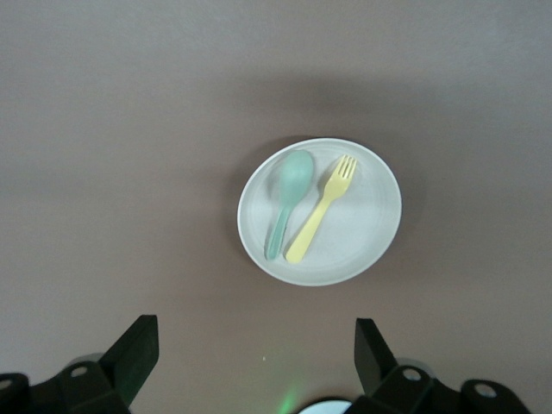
<question>Tell me the distance from the camera to the spot at pixel 393,109.
Options: 15.0 inches | 8.2 inches</question>
<answer>15.0 inches</answer>
<question>How far does the camera sit from the small off-white plate seen at 362,228?
Options: 17.4 inches | 6.7 inches | 10.8 inches | 28.1 inches</question>
<answer>17.4 inches</answer>
<question>am i right that the grey-green spoon seen at 288,202 is further from camera than the spot at pixel 232,43
Options: Yes | No</question>
<answer>Yes</answer>
